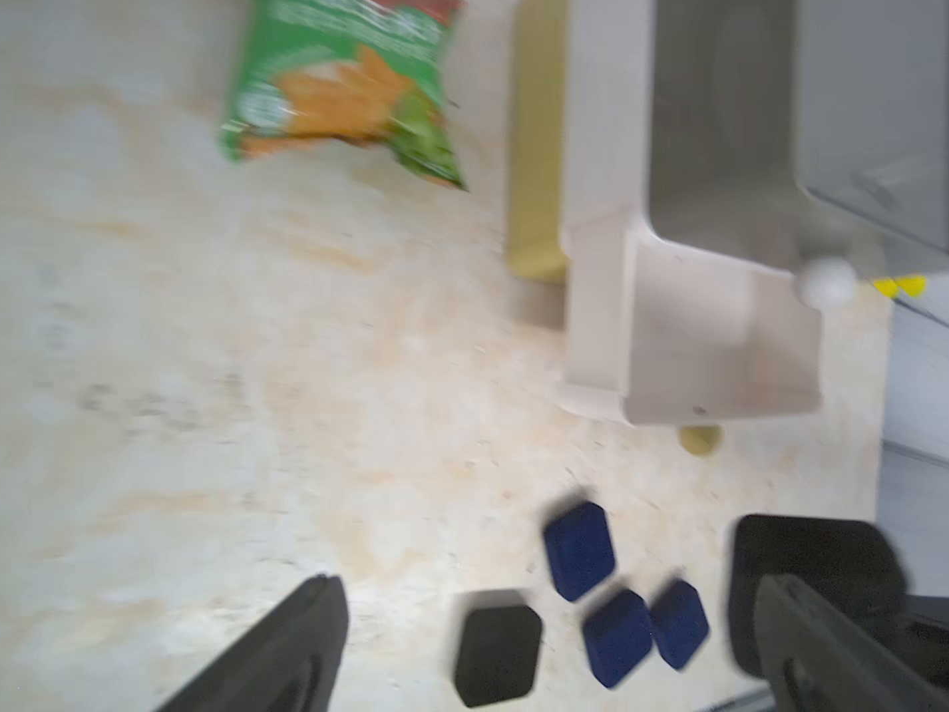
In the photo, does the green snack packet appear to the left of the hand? Yep.
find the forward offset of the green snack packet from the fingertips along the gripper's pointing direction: 20.8cm.
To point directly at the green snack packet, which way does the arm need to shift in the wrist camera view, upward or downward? Up.
